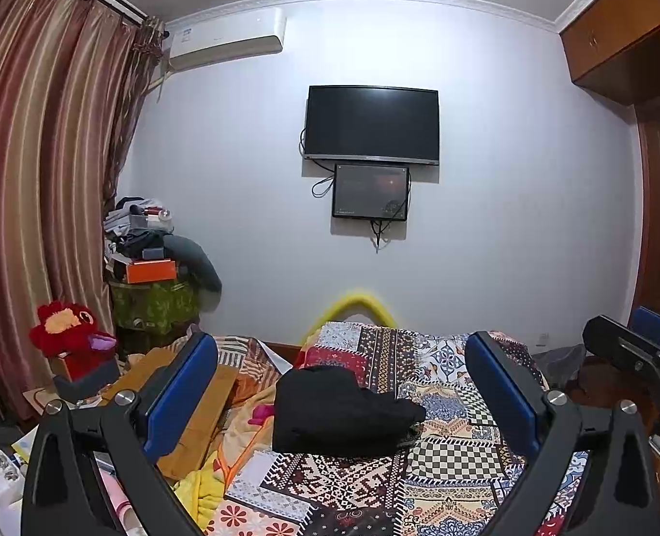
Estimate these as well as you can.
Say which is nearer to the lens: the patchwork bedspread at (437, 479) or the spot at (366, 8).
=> The patchwork bedspread at (437, 479).
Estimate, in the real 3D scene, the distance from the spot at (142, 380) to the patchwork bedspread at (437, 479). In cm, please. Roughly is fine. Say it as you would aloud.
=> Eighty-one centimetres.
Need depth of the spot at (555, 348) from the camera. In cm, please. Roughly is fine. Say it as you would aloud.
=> One hundred fifty-seven centimetres.
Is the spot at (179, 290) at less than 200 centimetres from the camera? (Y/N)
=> Y.
